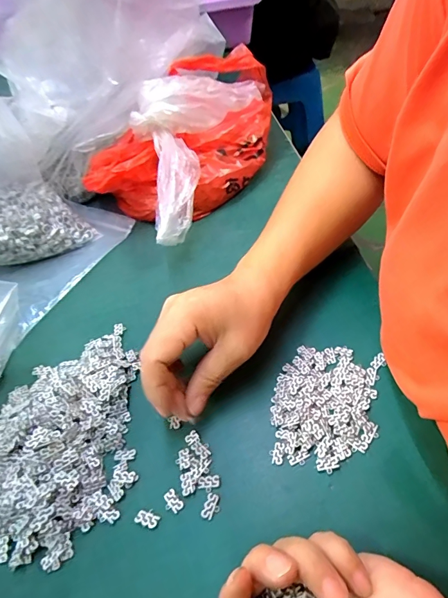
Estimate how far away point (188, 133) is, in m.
0.38
